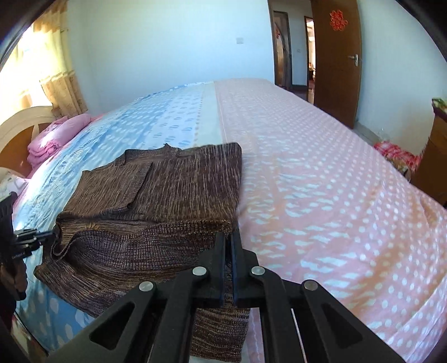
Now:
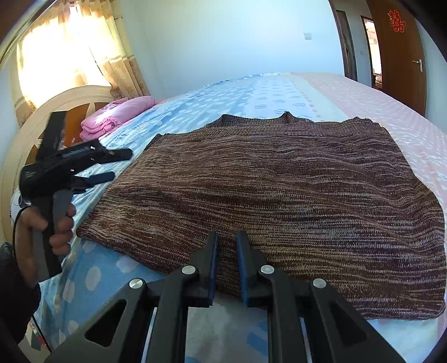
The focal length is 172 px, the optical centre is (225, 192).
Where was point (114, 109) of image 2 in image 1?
[55, 131]
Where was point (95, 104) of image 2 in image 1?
[39, 125]
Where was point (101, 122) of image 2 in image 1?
[45, 145]
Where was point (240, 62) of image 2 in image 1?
[171, 71]
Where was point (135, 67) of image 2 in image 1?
[74, 83]
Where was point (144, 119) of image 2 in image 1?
[79, 144]
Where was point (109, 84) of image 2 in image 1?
[50, 104]
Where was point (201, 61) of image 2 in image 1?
[135, 72]
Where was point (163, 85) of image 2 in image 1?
[100, 98]
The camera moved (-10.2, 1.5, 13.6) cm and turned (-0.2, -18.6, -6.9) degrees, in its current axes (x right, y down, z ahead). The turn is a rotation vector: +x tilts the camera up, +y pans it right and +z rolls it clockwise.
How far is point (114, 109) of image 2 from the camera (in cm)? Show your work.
Same point in image 1: (55, 131)
Lens distortion: too large to triangulate
Depth by eye: about 95.9 cm
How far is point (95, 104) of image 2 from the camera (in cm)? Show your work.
Same point in image 1: (39, 125)
Lens distortion: too large to triangulate
Depth by eye: about 104.6 cm
